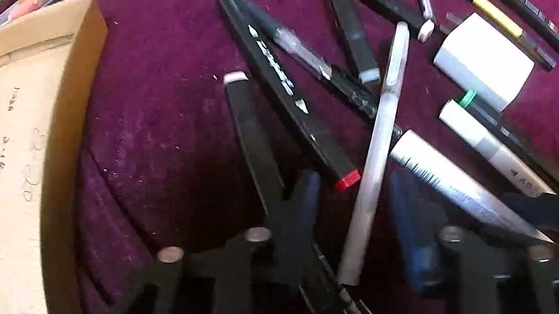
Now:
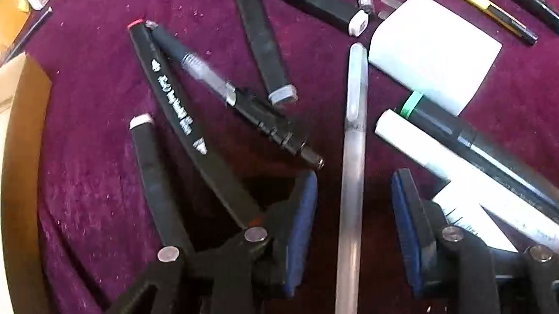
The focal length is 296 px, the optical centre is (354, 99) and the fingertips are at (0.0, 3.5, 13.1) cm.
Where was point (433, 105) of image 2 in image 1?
[483, 102]
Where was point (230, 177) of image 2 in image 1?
[329, 136]
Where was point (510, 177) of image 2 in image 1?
[536, 164]
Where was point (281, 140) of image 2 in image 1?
[369, 112]
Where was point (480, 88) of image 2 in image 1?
[512, 98]
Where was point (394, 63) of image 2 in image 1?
[455, 67]
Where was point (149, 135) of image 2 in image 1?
[247, 91]
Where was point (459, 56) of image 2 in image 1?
[504, 69]
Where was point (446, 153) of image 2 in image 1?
[492, 139]
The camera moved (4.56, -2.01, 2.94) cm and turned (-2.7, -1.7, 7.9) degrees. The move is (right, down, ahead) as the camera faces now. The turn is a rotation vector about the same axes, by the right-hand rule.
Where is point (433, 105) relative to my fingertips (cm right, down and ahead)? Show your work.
Same point in image 1: (483, 102)
Lens distortion: too large to triangulate
Estimated depth ~ 13.7 cm
Right of the camera = (x - centre x) * depth / focal length = (433 - 354) * 13.7 / 296 = 3.7 cm
Down from the camera = (y - centre y) * depth / focal length = (105 - 99) * 13.7 / 296 = 0.3 cm
Offset = (right, down, depth) - fingertips = (3.7, 0.3, 13.7) - (0.0, 3.5, 13.1) = (3.7, -3.2, 0.6) cm
Would closing now pinch that exact spot? no
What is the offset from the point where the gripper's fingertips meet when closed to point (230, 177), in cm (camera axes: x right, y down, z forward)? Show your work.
Same point in image 1: (329, 136)
Lens distortion: too large to triangulate
Estimated depth ~ 11.2 cm
Right of the camera ~ -5.1 cm
Down from the camera ~ 3.2 cm
Offset = (right, down, depth) - fingertips = (-5.1, 3.2, 11.2) - (0.0, 3.5, 13.1) = (-5.1, -0.3, -1.9) cm
Would closing now pinch that exact spot? no
